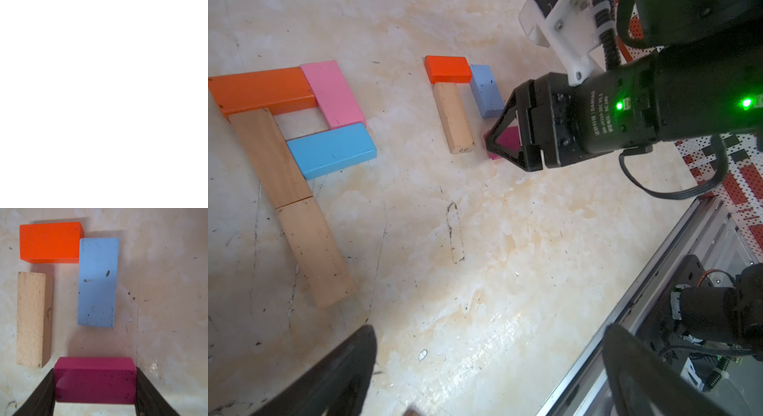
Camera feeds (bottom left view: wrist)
**How much does the tan block located at (32, 319) measure along its longest side, in mm? Answer in a sentence.**
It measures roughly 75 millimeters.

**Estimate the true distance between the tan block located at (32, 319) and the grey-blue block located at (97, 281). Measure in mm. Tell me briefly.**
Straight line: 62 millimeters.

